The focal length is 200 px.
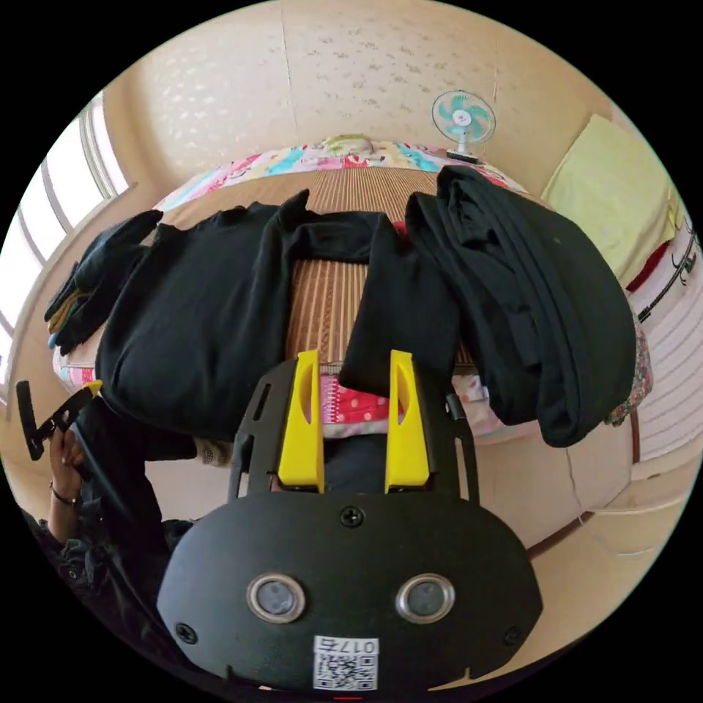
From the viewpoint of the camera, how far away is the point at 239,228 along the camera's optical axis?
33.4 centimetres

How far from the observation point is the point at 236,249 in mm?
298

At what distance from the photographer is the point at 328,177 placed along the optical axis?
0.51 metres

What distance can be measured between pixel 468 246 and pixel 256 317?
0.857ft

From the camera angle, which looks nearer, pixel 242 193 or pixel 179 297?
pixel 179 297

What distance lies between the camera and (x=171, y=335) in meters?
0.22

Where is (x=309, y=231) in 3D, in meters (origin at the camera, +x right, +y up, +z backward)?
(-0.070, 0.202, -0.290)

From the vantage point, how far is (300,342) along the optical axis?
227 mm

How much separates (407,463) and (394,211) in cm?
46.3

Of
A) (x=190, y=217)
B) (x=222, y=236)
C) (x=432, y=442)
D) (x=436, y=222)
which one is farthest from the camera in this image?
(x=190, y=217)

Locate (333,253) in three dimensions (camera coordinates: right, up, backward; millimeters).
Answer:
(-29, 156, -285)

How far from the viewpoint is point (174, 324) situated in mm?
232

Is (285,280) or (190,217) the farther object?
(190,217)

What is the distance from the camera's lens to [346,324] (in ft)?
0.78

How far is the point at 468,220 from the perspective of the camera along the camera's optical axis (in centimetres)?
18.7

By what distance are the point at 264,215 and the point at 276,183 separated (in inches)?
13.69

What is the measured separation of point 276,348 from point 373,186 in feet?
1.77

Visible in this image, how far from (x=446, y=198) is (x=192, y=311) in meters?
0.39

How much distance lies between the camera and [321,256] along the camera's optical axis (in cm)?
28.8

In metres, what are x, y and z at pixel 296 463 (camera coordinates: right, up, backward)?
(-0.019, -0.036, -0.063)

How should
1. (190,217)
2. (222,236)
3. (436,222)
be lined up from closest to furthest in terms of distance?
1. (436,222)
2. (222,236)
3. (190,217)

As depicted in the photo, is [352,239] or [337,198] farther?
[337,198]
